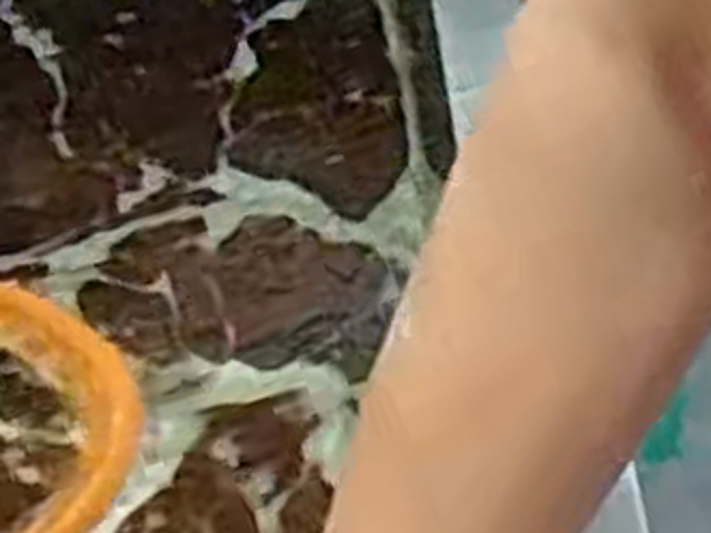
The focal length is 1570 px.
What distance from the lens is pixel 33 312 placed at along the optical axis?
2.295ft

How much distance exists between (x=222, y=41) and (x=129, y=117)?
0.085 m

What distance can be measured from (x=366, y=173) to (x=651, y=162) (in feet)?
1.394

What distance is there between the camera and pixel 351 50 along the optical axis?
2.792ft

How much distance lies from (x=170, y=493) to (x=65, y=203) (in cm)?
20.2

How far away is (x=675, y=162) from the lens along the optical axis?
351mm

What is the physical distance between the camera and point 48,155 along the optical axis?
2.589 ft

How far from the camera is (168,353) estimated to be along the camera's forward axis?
68.7 centimetres

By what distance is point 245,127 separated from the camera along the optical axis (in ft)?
2.605

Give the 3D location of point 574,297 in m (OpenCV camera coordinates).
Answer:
(0.050, 0.007, 0.354)

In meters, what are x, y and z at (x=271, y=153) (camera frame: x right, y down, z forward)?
(-0.041, -0.056, 0.782)

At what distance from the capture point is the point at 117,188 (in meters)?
0.770

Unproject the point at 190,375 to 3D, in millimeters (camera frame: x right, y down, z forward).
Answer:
(-71, 46, 678)

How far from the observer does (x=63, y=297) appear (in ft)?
2.337

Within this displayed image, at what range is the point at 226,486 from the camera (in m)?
0.634
